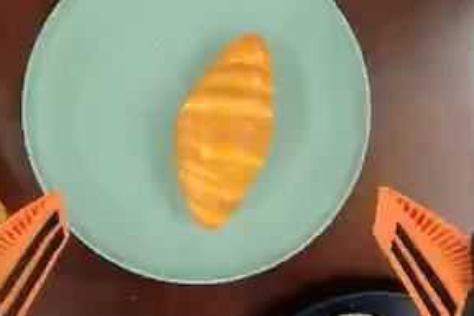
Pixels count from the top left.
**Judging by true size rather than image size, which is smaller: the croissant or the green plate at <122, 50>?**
The croissant

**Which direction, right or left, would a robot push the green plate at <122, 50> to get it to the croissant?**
Right

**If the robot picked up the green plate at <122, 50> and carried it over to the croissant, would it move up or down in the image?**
Down

